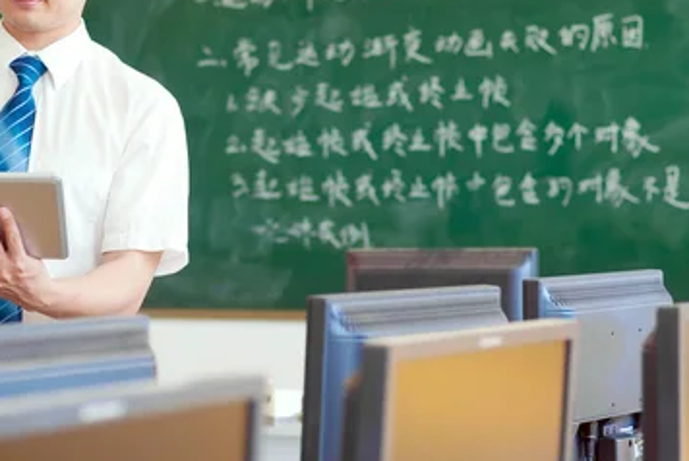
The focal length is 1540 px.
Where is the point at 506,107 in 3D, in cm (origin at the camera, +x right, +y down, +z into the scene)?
(44, -33, 420)

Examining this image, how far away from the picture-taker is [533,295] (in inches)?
88.7

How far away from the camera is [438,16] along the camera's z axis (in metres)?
4.24

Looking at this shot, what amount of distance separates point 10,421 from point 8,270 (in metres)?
1.24

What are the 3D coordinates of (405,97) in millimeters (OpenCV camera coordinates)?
(168, -367, 4279)

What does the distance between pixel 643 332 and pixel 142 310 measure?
225 cm

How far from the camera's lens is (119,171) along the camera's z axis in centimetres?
231

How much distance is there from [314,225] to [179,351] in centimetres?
56

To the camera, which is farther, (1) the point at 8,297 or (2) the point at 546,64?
(2) the point at 546,64

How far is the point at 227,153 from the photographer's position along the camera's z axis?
4419 millimetres

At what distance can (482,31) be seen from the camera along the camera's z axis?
420 centimetres

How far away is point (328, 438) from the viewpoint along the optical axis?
1754mm

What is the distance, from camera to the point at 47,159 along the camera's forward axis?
231cm

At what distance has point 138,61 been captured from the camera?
4473 millimetres

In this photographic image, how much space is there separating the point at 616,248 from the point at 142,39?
1479 mm

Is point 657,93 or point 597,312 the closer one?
point 597,312

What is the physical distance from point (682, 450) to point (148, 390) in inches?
34.9

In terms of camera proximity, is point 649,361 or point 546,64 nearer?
point 649,361

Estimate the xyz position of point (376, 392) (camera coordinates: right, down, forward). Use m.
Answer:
(0.03, 0.14, 1.34)

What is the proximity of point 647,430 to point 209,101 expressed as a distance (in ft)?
9.29

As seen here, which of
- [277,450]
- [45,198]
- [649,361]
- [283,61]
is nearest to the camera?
[649,361]

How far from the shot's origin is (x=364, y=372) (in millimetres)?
1351

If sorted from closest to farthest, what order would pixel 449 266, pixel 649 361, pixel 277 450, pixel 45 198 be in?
pixel 649 361, pixel 45 198, pixel 449 266, pixel 277 450
